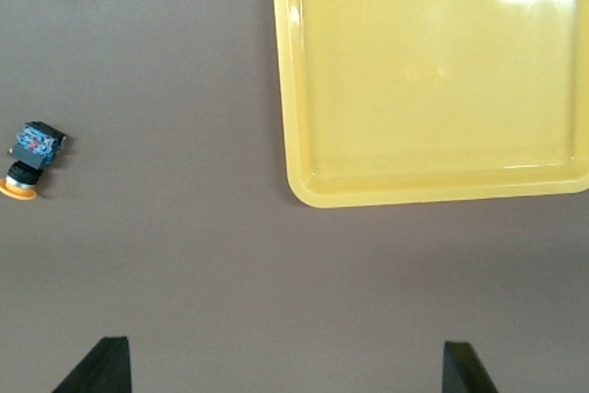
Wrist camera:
Robot, how far are your fingertips from the yellow tray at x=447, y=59?
(A) 246 mm
(B) 76 mm
(C) 444 mm
(D) 136 mm

C

